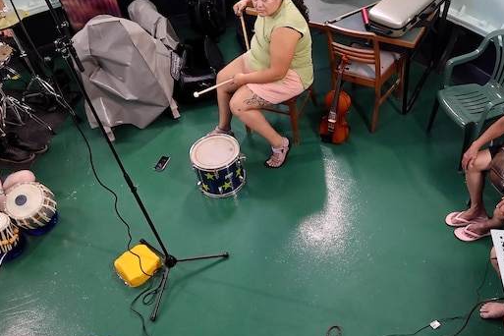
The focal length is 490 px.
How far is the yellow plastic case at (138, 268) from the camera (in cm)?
316.4
